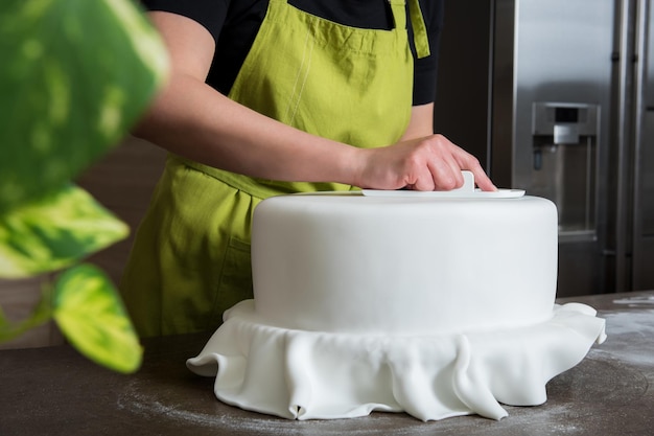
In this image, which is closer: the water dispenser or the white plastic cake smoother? the white plastic cake smoother
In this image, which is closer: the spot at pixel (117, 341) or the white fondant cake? the spot at pixel (117, 341)
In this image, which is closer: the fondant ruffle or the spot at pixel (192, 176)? the fondant ruffle
